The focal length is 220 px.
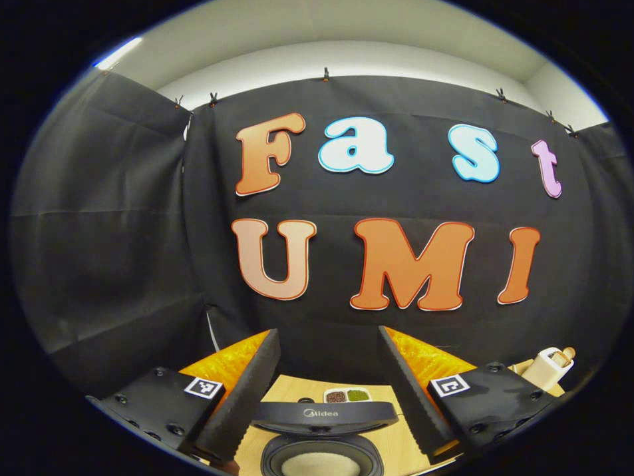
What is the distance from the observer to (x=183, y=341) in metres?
0.624

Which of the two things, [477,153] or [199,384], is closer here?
[199,384]

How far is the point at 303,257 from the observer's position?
25.28 inches

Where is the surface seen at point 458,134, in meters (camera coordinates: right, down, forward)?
(0.460, -0.391, 0.506)

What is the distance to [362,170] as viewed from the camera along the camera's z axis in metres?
0.593

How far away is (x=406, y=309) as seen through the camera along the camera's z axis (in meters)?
0.573

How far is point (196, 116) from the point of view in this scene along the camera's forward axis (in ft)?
2.403

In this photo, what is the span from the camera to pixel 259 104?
0.667m

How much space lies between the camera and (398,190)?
56.9 centimetres

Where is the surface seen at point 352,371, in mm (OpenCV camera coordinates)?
(127, 552, 628)

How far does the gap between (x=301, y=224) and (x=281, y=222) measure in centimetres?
6.8

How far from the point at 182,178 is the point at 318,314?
812 millimetres

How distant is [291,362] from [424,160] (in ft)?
3.074

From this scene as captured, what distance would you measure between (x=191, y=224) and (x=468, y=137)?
1.087 meters

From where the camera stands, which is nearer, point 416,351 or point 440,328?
point 416,351

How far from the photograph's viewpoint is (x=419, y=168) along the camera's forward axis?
550 millimetres

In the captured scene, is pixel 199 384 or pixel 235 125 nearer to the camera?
pixel 199 384
